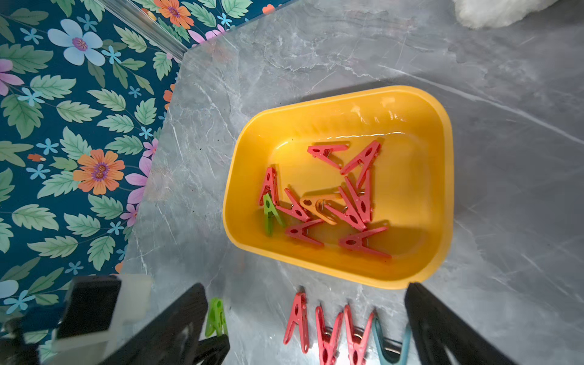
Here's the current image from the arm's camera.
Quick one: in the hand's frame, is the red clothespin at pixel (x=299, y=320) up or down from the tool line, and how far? down: 0.158m
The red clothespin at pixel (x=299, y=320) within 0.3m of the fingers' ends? yes
